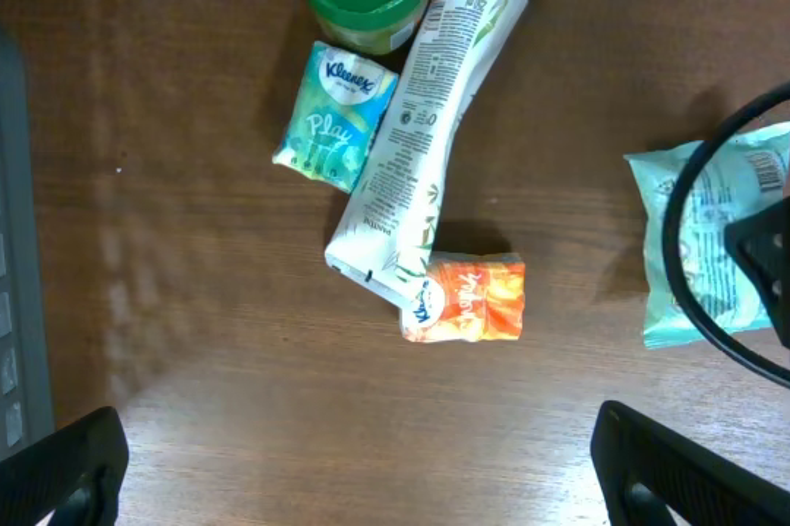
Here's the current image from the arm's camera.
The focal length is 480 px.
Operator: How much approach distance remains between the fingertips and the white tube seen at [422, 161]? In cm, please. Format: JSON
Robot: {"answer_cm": 18.2}
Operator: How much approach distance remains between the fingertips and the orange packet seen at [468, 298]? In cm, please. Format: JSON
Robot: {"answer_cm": 18.1}
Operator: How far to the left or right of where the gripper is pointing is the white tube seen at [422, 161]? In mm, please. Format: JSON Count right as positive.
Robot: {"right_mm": 32}
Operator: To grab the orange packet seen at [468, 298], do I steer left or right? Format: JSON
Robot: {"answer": "right"}
